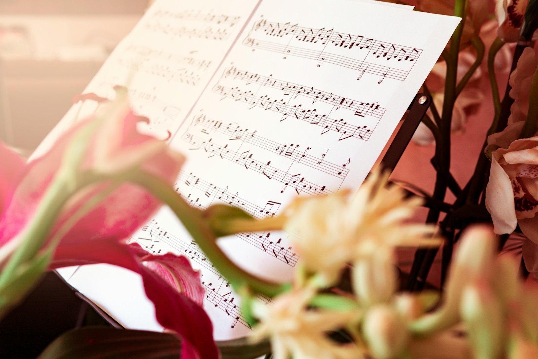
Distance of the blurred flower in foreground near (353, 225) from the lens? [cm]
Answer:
about 31.0 cm
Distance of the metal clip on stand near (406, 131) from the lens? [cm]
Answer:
about 65.7 cm
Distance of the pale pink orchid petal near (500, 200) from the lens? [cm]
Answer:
about 62.9 cm
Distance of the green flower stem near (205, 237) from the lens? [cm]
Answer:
about 37.2 cm
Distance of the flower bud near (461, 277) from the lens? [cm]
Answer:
about 30.4 cm
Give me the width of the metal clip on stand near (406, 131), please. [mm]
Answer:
about 15 mm
